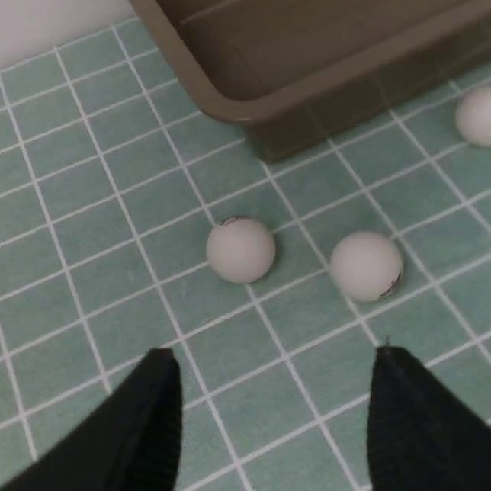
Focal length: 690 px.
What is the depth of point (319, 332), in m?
0.392
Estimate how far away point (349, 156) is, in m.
0.473
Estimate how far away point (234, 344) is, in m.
0.391
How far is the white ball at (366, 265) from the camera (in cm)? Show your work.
Real size ≈ 4.1 cm
Edges: (341, 291), (391, 241)
Size in pixels = √((391 − 341)² + (291 − 241)²) = 71 px
Depth = focal length × real size ÷ size in pixels = 690 × 4.1 ÷ 71 = 39.8 cm
